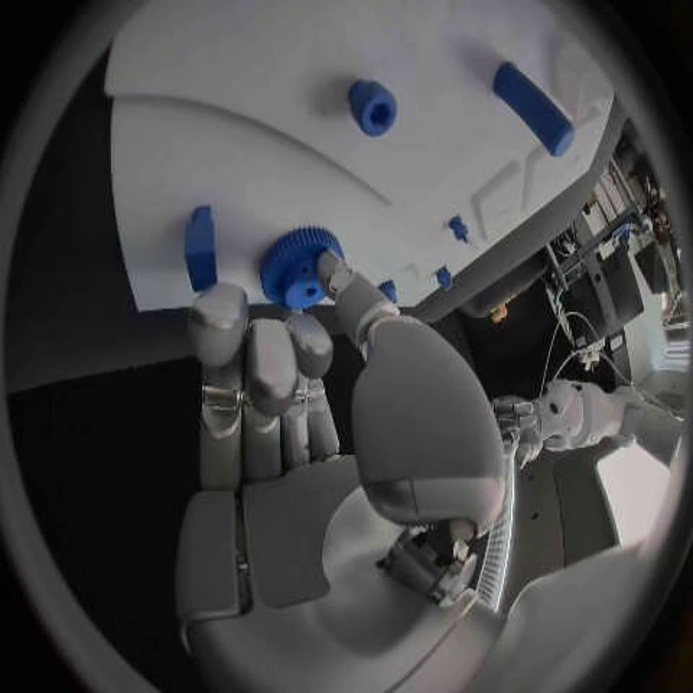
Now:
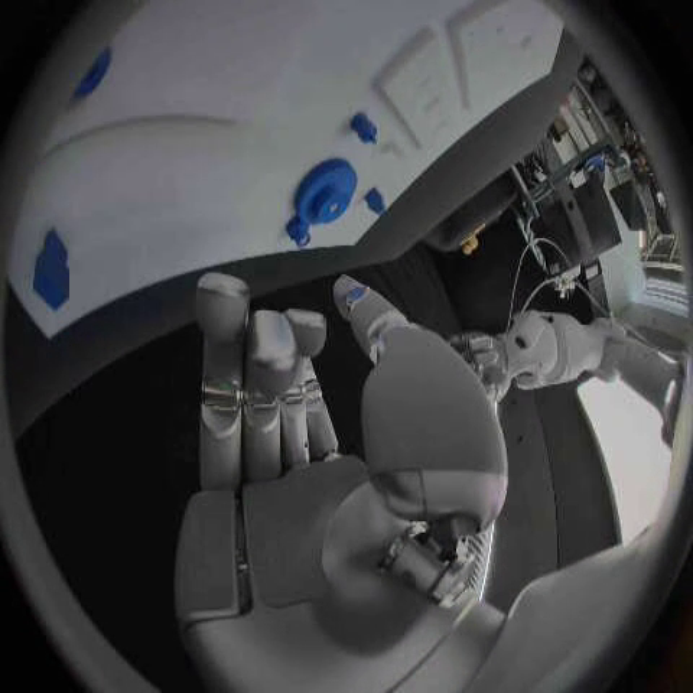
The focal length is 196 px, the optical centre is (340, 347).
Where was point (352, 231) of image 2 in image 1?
[416, 299]
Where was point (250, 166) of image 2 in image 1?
[379, 239]
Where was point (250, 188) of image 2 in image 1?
[371, 254]
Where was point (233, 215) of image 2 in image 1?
[350, 271]
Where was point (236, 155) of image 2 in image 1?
[375, 228]
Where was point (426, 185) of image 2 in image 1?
[477, 265]
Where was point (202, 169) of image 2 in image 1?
[351, 230]
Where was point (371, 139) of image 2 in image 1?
[463, 239]
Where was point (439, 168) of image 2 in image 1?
[490, 252]
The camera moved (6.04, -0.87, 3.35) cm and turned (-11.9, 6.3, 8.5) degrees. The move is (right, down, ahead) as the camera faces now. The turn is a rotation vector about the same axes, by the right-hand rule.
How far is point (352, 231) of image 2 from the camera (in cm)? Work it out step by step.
Same point in image 1: (416, 299)
Lens distortion: too large to triangulate
Depth by eye ≈ 27.0 cm
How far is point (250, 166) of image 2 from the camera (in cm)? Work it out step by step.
Same point in image 1: (379, 239)
Lens distortion: too large to triangulate
Depth by eye ≈ 9.6 cm
